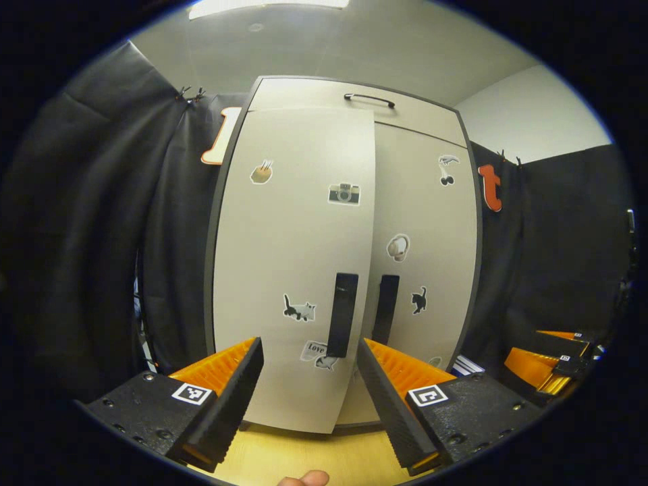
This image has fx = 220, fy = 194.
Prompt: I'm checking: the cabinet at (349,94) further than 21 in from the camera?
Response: nope

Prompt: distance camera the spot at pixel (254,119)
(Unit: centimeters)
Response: roughly 32.8 cm

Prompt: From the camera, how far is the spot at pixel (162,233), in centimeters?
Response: roughly 59.5 cm

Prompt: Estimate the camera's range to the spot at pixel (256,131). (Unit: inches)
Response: roughly 12.8 in

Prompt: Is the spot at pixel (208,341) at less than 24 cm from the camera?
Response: nope

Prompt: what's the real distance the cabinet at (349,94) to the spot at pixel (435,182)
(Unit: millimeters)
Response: roughly 279 mm

